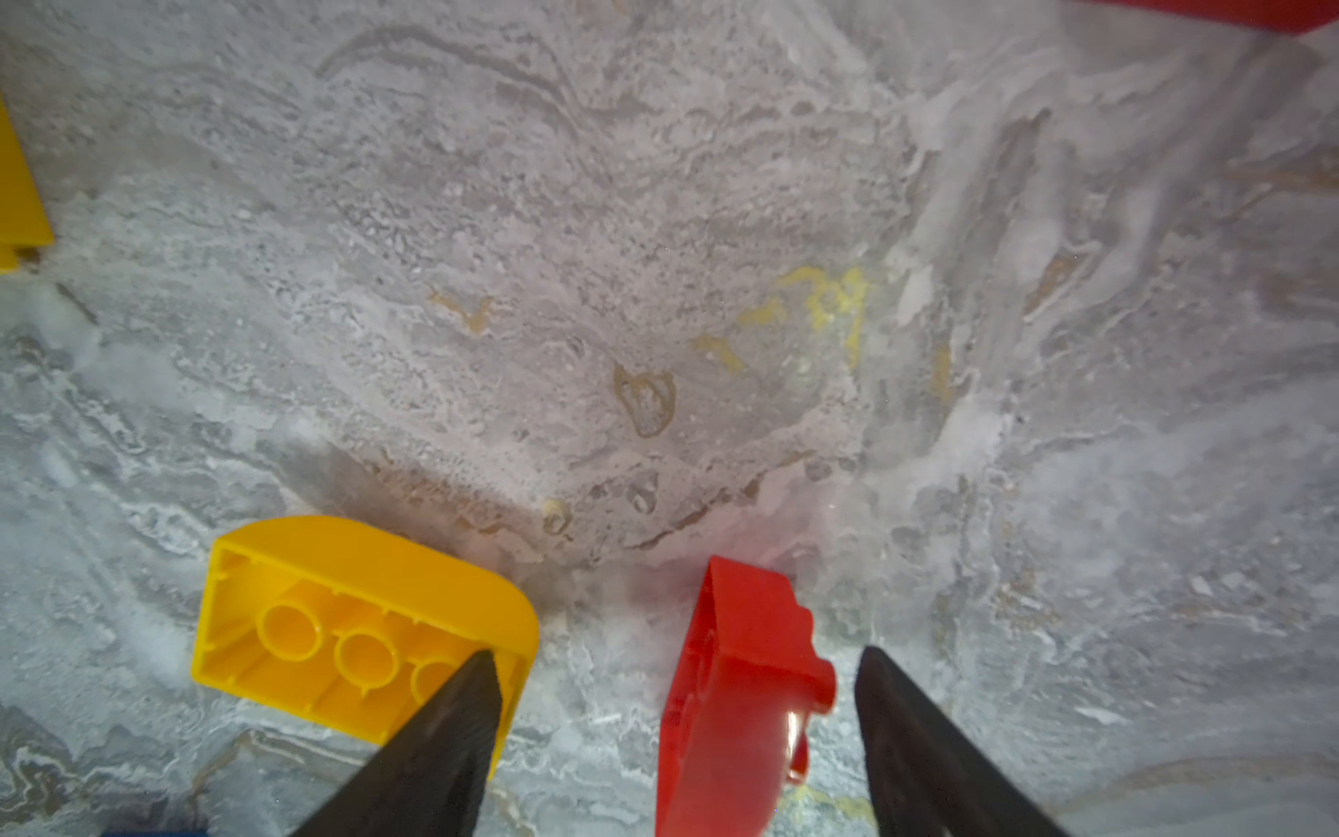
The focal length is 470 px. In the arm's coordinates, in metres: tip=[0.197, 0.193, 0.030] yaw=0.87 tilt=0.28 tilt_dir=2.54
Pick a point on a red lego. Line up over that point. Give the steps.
Red lego: pixel (750, 684)
Going straight down, the gripper lands at: (675, 611)
Error right in the image ~ 0.014 m
Error up in the image ~ 0.007 m, after correcting for the viewing angle (in raw pixels, the point is below the landing spot)
Image right, in the arm's axes = (cos(yaw), sin(yaw)) = (cos(0.87), sin(0.87)) = (0.645, 0.764)
Image up, in the arm's axes = (-sin(yaw), cos(yaw)) = (-0.764, 0.645)
Move = error right * image right + error up * image up = 0.014 * (0.645, 0.764) + 0.007 * (-0.764, 0.645) = (0.004, 0.015) m
New position = tip + move = (0.197, 0.193) + (0.004, 0.015) = (0.201, 0.208) m
Length of the move = sqrt(0.004**2 + 0.015**2) = 0.016 m
Lined up before the move (within 0.02 m)? 0.016 < 0.02, so yes
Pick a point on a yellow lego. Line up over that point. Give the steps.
Yellow lego: pixel (346, 617)
Going straight down, the gripper lands at: (675, 611)
Error right in the image ~ -0.068 m
Error up in the image ~ 0.009 m
Image right, in the arm's axes = (cos(yaw), sin(yaw)) = (cos(0.87), sin(0.87)) = (0.645, 0.764)
Image up, in the arm's axes = (-sin(yaw), cos(yaw)) = (-0.764, 0.645)
Move = error right * image right + error up * image up = -0.068 * (0.645, 0.764) + 0.009 * (-0.764, 0.645) = (-0.051, -0.046) m
New position = tip + move = (0.197, 0.193) + (-0.051, -0.046) = (0.146, 0.147) m
Length of the move = sqrt((-0.051)**2 + (-0.046)**2) = 0.069 m
Lined up before the move (within 0.02 m)? 0.069 >= 0.02, so no
